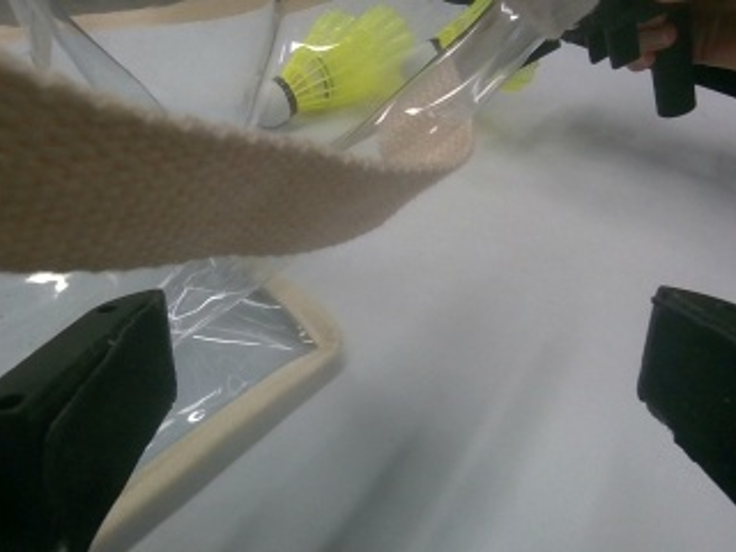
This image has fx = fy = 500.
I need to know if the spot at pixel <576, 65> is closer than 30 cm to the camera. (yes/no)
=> No
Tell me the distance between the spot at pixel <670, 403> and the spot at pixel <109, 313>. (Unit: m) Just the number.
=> 0.094
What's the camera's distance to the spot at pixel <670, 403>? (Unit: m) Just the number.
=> 0.085
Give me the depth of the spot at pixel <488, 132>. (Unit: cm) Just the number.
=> 35.0
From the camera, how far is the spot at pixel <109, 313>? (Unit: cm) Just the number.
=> 7.8
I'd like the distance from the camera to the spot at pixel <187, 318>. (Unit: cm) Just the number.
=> 18.0
